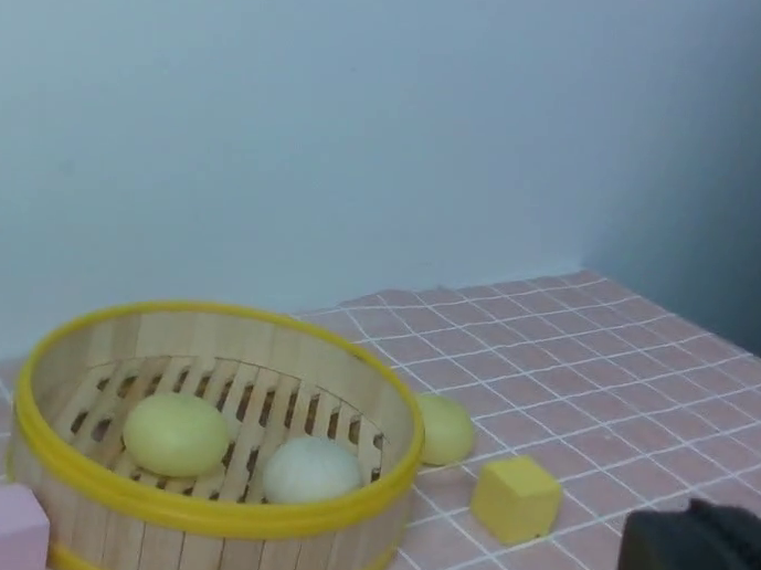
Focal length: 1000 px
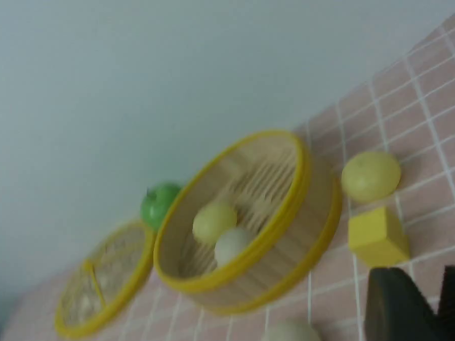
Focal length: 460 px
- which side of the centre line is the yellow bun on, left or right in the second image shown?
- Right.
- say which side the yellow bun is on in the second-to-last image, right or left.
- Left.
